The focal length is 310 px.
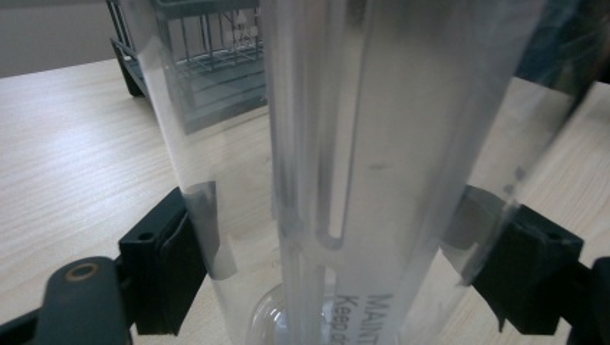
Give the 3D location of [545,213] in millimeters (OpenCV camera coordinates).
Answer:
(158, 27, 203)

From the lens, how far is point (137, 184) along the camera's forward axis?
215mm

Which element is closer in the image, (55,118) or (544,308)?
(544,308)

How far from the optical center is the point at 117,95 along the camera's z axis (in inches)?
13.18

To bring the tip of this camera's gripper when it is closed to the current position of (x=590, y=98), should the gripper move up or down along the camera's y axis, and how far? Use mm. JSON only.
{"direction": "up", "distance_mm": 95}

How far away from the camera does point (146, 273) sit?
0.066 m

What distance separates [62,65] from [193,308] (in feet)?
5.507

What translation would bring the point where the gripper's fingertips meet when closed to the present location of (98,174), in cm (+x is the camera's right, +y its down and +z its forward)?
(-15.8, -0.6, 10.9)

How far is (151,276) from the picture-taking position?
2.59 inches

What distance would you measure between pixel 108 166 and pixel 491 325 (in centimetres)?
25.9

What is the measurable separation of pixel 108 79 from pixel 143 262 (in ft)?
1.273

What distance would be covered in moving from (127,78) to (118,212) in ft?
0.601

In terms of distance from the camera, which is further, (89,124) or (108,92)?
(108,92)

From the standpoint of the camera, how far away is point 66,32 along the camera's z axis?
131.6 centimetres

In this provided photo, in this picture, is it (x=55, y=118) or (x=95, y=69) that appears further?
(x=95, y=69)

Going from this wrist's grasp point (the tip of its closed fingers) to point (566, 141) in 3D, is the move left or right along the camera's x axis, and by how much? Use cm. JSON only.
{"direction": "right", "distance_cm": 22.6}

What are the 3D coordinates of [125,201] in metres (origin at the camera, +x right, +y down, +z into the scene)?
(-0.116, 0.019, 0.200)

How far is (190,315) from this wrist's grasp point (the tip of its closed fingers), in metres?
0.088

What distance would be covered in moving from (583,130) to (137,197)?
1.297 ft

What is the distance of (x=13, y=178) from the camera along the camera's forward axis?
21.5 cm

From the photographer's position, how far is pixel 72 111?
30.1 centimetres

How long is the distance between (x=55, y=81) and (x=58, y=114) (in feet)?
0.334

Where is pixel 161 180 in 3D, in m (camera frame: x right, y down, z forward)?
(-0.101, 0.005, 0.219)

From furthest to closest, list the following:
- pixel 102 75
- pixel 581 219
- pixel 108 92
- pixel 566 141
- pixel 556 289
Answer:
pixel 102 75, pixel 108 92, pixel 566 141, pixel 581 219, pixel 556 289

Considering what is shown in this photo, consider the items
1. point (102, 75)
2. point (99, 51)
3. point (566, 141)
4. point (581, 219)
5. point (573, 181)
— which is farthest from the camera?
point (99, 51)

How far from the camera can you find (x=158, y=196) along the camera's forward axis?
205mm

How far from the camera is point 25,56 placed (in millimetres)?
1278
